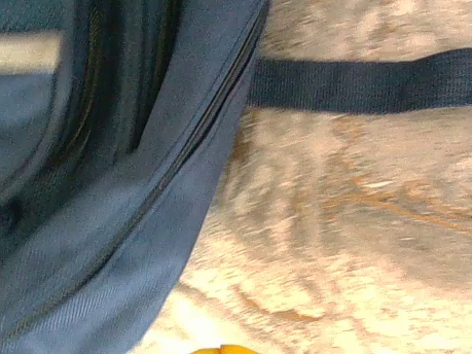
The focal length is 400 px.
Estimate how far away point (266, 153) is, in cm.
18.3
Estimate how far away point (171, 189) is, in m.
0.140
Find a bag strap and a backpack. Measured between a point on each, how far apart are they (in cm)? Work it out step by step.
Bag strap: pixel (463, 76), depth ≈ 16.8 cm
Backpack: pixel (65, 104), depth ≈ 17.1 cm
Difference in the image plane ≈ 16.9 cm
Depth difference = 17.1 - 16.8 = 0.3 cm
Straight-line distance = sqrt(difference in the image plane^2 + depth difference^2) = sqrt(16.9^2 + 0.3^2) = 16.9 cm
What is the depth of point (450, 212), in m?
0.169
